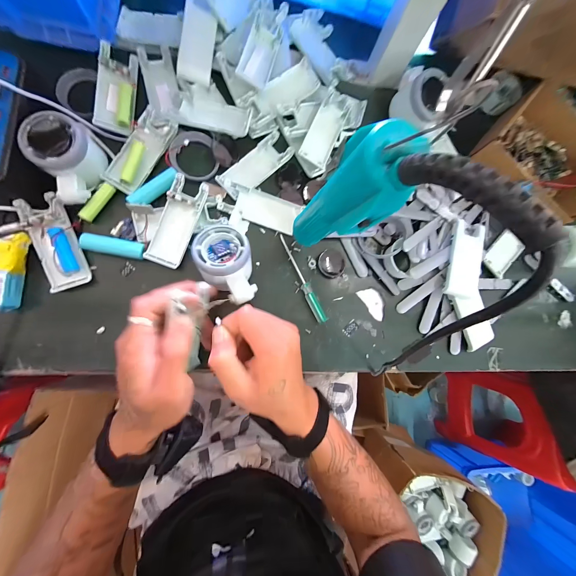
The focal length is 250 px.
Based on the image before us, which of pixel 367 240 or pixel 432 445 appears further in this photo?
pixel 432 445

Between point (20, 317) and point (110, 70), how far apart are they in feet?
0.998

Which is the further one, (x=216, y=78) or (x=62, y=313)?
(x=216, y=78)

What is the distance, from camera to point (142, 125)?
296mm

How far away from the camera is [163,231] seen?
29.1 centimetres

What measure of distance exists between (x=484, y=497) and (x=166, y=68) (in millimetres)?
1158

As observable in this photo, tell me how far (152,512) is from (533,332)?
2.097ft

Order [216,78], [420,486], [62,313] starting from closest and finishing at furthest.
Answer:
[62,313] < [216,78] < [420,486]

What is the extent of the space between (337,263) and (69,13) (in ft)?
1.329

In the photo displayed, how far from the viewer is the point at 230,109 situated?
12.41 inches

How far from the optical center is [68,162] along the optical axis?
252mm

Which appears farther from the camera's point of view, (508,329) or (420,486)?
(420,486)

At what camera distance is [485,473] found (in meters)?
1.063

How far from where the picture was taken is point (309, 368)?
1.006 feet

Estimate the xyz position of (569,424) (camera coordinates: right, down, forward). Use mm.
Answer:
(687, 333, 601)

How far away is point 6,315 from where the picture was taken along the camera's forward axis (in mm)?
265

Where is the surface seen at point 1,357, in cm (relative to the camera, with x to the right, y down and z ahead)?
(-30.8, 7.5, 26.5)

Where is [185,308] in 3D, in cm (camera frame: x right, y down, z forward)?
(-9.5, 1.9, 22.8)

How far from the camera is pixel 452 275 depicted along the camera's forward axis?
1.020 ft

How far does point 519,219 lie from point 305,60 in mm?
369

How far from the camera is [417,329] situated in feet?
1.088

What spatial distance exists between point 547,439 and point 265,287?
100.9 centimetres

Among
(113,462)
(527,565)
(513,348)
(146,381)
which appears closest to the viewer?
(146,381)
